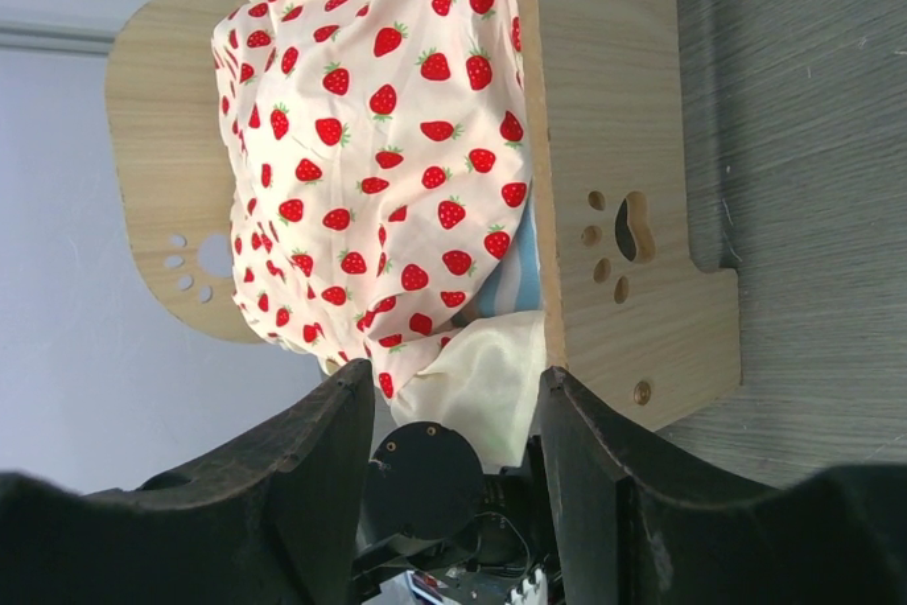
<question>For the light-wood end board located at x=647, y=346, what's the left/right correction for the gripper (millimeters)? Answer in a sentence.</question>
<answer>The side-to-side move that centers the gripper on the light-wood end board located at x=647, y=346 is 94 millimeters right.</answer>
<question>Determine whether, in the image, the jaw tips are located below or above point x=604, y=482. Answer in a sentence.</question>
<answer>In the image, the jaw tips are above point x=604, y=482.</answer>
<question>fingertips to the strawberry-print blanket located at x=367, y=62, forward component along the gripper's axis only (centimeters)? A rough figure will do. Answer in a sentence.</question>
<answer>Looking down the gripper's axis, the fingertips are behind the strawberry-print blanket located at x=367, y=62 by 22 centimeters.</answer>
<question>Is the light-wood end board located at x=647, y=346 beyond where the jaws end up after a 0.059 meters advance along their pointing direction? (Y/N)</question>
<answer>Y</answer>
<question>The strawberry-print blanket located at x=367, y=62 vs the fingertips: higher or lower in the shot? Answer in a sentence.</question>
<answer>In the shot, the strawberry-print blanket located at x=367, y=62 appears higher than the fingertips.</answer>
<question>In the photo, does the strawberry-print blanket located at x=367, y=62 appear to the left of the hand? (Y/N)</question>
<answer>Y</answer>
